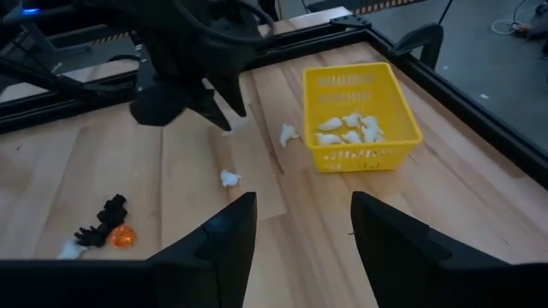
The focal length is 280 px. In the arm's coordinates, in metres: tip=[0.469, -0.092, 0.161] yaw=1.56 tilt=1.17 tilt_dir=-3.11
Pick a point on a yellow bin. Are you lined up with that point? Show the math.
Yellow bin: pixel (362, 119)
Spot straight below the gripper: below the image
Gap right in the image ~ 0.087 m
Gap up in the image ~ 0.230 m
Image right, in the arm's axes = (cos(yaw), sin(yaw)) = (cos(1.56), sin(1.56)) = (0.011, 1.000)
Image up, in the arm's axes = (-sin(yaw), cos(yaw)) = (-1.000, 0.011)
Move = gap right * image right + gap up * image up = 0.087 * (0.011, 1.000) + 0.230 * (-1.000, 0.011) = (-0.229, 0.090) m
Target = tip + move = (0.469, -0.092) + (-0.229, 0.090) = (0.240, -0.002) m
Length of the move = sqrt((-0.229)**2 + 0.090**2) = 0.246 m
Lined up (within 0.02 m)? 0.246 >= 0.02, so no
